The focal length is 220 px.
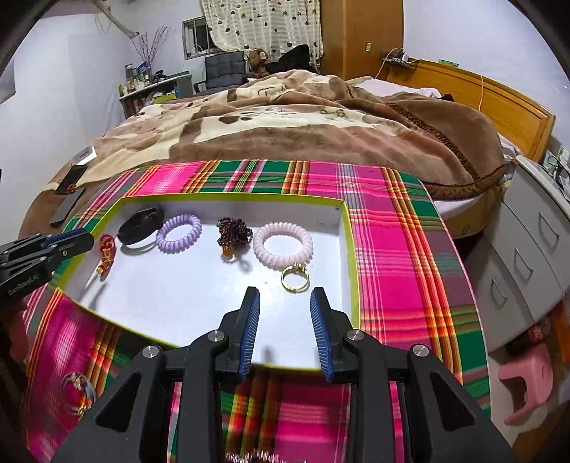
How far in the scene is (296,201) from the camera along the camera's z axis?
0.687 ft

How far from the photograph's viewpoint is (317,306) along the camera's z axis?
102 mm

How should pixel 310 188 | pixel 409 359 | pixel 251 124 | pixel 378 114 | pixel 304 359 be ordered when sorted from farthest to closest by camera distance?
pixel 378 114 → pixel 251 124 → pixel 310 188 → pixel 304 359 → pixel 409 359

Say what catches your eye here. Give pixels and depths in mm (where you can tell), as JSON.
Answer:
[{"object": "gold ring", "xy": [295, 279]}, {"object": "pale pink coil bracelet", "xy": [283, 244]}, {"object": "tray", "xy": [347, 256], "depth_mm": 167}]

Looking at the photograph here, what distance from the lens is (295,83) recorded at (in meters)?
1.003

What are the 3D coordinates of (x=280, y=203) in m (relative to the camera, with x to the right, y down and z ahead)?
(-0.002, -0.034, 0.213)

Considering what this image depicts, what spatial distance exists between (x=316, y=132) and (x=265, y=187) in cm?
38.5

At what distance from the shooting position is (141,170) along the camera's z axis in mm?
353

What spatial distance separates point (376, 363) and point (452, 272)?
17.9 centimetres

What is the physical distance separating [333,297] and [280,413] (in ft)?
0.319

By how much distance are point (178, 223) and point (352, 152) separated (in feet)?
1.345

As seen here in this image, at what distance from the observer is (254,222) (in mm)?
226

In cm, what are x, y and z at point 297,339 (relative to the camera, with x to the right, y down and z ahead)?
(1.0, 7.1, 14.4)

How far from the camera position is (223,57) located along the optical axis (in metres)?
1.667

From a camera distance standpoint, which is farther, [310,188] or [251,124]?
[251,124]

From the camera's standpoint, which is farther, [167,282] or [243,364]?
[167,282]

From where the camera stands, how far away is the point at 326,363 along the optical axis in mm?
74

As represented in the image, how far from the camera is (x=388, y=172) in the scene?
0.300 meters
